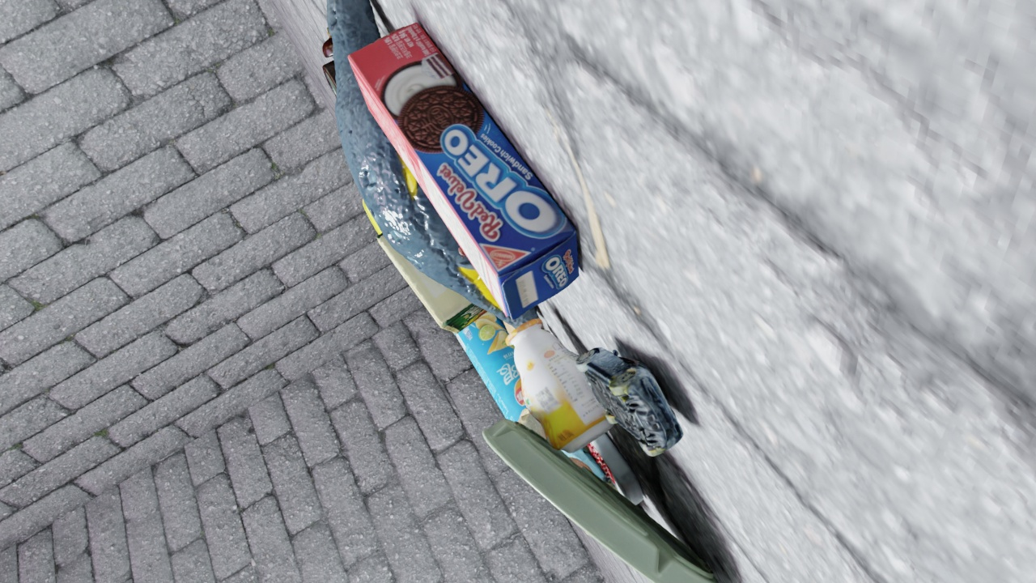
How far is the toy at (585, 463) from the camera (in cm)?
94.0
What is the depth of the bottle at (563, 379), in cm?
60.8
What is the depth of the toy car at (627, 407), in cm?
44.4
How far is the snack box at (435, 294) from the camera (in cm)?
83.7
